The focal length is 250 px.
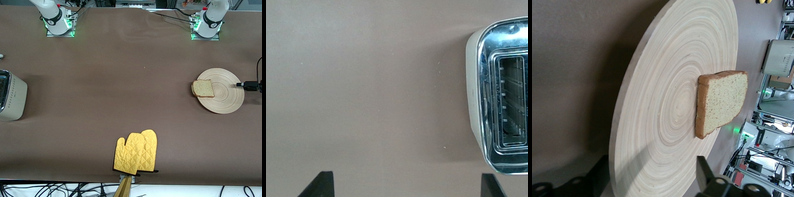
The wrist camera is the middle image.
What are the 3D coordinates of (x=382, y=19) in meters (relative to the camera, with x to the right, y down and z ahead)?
(-0.032, -0.174, 0.550)

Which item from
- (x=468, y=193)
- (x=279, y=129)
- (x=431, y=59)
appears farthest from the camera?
(x=279, y=129)

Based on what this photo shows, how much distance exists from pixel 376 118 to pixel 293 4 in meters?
0.32

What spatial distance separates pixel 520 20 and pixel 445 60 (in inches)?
8.46

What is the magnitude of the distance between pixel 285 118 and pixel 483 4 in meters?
0.53

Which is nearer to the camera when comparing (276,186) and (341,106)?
(341,106)

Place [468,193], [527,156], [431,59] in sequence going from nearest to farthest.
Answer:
1. [527,156]
2. [431,59]
3. [468,193]

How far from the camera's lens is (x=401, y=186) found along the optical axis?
24.34 inches

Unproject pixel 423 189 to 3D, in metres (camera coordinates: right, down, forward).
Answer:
(0.065, 0.220, 0.612)

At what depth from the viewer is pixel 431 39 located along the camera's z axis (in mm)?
542

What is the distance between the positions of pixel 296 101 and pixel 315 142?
10.6cm

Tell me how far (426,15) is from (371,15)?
0.12m

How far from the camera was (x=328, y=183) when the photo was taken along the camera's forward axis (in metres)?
0.15

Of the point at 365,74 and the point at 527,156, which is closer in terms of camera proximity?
the point at 527,156

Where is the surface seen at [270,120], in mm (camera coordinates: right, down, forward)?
(-300, 51, 635)

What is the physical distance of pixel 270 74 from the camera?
0.61m

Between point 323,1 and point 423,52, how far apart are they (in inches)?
9.74

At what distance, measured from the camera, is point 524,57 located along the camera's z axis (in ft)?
1.15

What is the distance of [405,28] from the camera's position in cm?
54.6

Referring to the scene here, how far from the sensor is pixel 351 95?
59.3 centimetres

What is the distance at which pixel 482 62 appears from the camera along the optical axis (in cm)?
36.3

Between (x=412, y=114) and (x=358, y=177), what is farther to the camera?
(x=358, y=177)

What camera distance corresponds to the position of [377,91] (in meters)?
0.58
